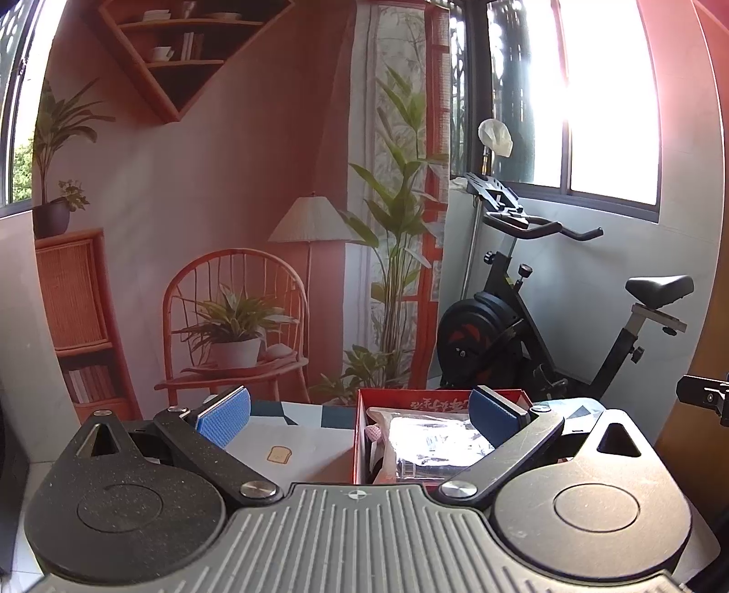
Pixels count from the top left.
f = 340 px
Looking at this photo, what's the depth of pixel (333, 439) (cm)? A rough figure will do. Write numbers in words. Sixty-four centimetres.
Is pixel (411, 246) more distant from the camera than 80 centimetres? Yes.
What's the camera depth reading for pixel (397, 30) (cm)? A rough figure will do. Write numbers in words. Eighty-two centimetres.
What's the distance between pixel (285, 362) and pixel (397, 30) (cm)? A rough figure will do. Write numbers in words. One hundred thirteen centimetres.
